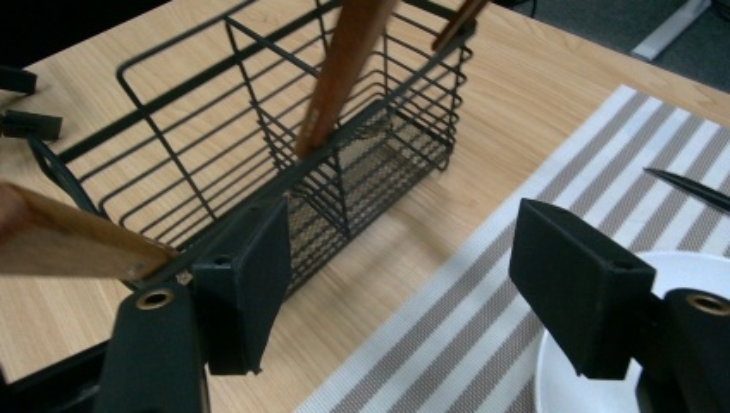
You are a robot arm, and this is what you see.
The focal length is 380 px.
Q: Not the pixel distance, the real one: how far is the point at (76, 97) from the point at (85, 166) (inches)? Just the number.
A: 4.4
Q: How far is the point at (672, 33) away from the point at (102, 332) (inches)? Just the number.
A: 71.3
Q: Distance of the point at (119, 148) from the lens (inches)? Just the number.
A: 13.7
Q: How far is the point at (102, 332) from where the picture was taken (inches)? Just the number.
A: 9.8
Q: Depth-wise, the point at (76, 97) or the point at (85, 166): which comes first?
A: point at (85, 166)
